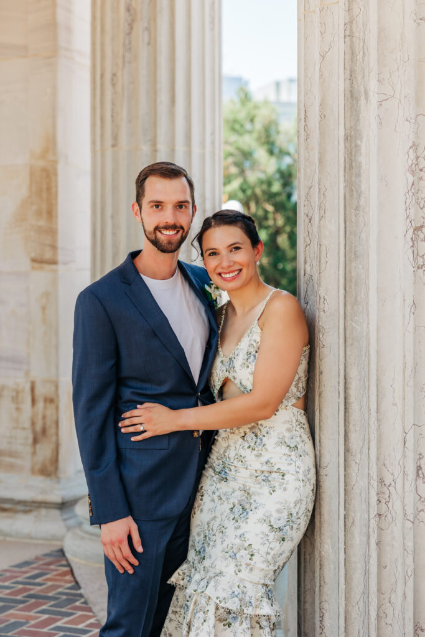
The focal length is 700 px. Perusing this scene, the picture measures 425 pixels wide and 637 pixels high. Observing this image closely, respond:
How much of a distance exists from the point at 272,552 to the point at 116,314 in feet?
3.45

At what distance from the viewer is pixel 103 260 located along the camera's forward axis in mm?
4695

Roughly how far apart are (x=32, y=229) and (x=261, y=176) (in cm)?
2087

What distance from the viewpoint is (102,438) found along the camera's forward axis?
2701 millimetres

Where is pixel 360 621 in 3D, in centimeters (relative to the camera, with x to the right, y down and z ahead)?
(48, 99, 230)

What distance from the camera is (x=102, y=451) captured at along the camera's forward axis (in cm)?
270

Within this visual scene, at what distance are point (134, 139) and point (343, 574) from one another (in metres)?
3.09

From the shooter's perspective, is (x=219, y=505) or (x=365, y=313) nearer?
(x=365, y=313)

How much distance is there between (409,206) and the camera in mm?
2158

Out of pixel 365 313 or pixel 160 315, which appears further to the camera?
pixel 160 315

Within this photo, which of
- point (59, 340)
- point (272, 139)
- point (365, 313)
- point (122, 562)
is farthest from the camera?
point (272, 139)

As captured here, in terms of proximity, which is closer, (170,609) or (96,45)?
(170,609)

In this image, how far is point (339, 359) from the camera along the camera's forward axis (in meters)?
2.34

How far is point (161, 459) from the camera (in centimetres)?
274

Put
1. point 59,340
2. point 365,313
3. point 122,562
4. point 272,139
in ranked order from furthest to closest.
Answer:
1. point 272,139
2. point 59,340
3. point 122,562
4. point 365,313

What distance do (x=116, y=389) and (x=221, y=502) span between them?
60cm

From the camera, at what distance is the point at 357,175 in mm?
2232

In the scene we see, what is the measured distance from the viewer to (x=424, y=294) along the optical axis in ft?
7.11

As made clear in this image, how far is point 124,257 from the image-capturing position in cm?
451

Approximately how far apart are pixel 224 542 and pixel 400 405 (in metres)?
0.87

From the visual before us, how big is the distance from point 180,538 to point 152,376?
0.68 meters

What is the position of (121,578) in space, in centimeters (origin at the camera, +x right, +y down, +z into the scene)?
(-35, 100, 272)

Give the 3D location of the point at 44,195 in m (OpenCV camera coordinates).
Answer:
(-1.42, -1.04, 5.94)
